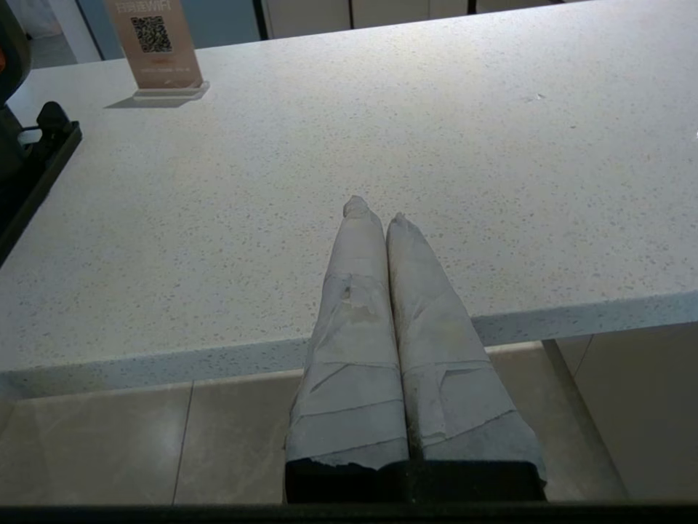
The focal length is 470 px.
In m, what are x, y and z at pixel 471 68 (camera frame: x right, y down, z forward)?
(0.157, -0.247, 0.601)

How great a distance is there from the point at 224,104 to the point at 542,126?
14.89 inches

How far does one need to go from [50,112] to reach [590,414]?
118.6 centimetres

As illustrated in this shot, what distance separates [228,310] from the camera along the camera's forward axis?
34.4 cm

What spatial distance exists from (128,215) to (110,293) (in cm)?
10.3

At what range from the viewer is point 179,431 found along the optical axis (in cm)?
123.9

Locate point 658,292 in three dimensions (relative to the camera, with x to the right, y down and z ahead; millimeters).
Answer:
(217, 22, 328)

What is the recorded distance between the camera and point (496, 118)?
0.51 metres

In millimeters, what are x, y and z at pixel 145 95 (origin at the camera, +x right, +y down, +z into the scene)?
(-278, -227, 636)

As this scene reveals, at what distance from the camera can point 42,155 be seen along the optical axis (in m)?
0.50

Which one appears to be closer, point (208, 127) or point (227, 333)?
point (227, 333)

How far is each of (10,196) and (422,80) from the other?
0.48 meters

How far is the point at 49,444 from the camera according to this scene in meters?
1.24

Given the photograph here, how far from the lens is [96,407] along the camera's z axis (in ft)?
4.26

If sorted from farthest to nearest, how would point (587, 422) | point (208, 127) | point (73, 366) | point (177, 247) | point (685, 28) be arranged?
point (587, 422) → point (685, 28) → point (208, 127) → point (177, 247) → point (73, 366)

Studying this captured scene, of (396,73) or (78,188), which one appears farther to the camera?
(396,73)

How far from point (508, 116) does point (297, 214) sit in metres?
0.26

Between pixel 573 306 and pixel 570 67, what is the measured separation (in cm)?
38.8

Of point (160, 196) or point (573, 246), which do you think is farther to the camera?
point (160, 196)

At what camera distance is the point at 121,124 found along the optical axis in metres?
0.58

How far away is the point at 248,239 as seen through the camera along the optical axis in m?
0.40

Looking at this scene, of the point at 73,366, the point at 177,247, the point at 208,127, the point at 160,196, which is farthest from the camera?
the point at 208,127

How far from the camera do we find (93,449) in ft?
3.99
